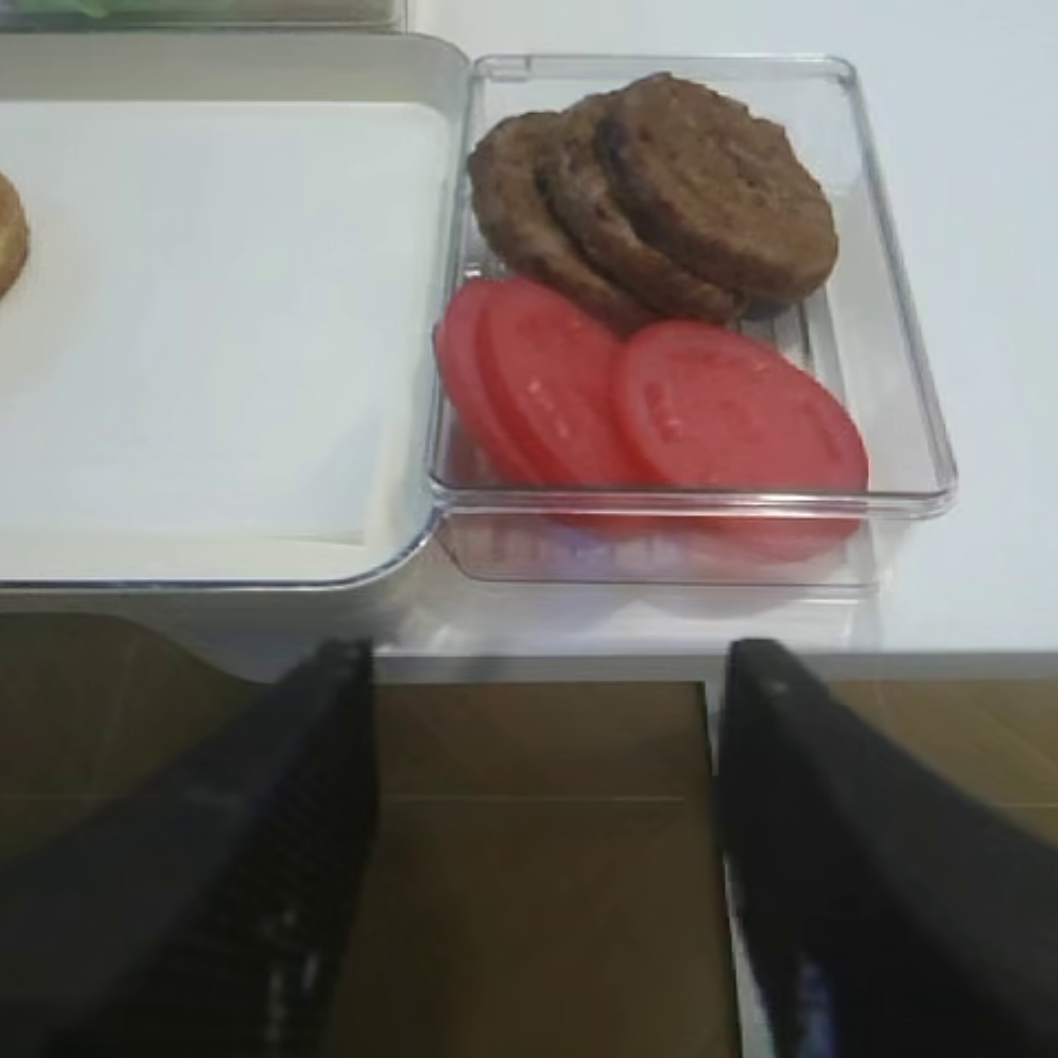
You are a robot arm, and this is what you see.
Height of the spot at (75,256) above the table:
0 mm
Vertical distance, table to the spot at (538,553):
17 mm
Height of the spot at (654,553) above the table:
18 mm
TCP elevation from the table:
151 mm
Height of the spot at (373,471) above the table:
0 mm
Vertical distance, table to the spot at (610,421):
35 mm
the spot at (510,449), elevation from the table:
53 mm
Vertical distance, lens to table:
265 mm
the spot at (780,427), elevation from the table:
19 mm
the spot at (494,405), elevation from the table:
58 mm
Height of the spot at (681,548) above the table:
22 mm
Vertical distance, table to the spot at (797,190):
28 mm
